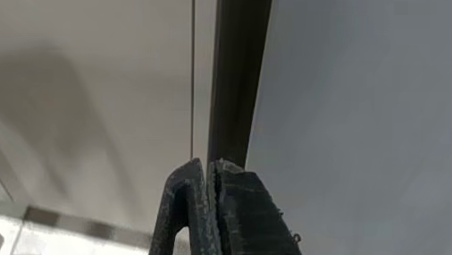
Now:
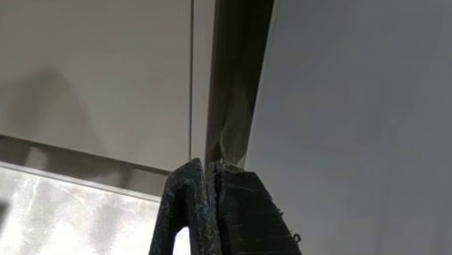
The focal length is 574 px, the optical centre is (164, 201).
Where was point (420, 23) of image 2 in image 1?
[333, 192]
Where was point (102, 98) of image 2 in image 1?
[122, 191]
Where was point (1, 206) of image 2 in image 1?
out of view
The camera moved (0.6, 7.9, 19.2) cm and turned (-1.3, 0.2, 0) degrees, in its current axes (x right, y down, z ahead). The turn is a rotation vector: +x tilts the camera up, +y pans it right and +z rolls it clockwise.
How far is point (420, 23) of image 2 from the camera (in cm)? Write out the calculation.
In image 1: (333, 192)
Lens distortion: small
Without the rotation = (333, 192) rotated by (1.3, -0.2, 0) degrees = (331, 179)
Shift in y = 179 − 23 = 156 px
Pixels from centre = 179 − 201 = -22 px
Depth = (focal length × move down − pixels from centre × move ahead) / shift = (574 × 7.9 − (-22) × 19.2) / 156 = (4534.6 − (-422.4)) / 156 = 4957 / 156 = 31.8 cm
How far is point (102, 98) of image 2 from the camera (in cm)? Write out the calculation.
In image 1: (122, 191)
Lens distortion: small
Without the rotation = (122, 191) rotated by (1.3, -0.2, 0) degrees = (120, 178)
Shift in y = 178 − 98 = 80 px
Pixels from centre = 178 − 201 = -23 px
Depth = (focal length × move down − pixels from centre × move ahead) / shift = (574 × 7.9 − (-23) × 19.2) / 80 = (4534.6 − (-441.6)) / 80 = 4976.2 / 80 = 62.2 cm
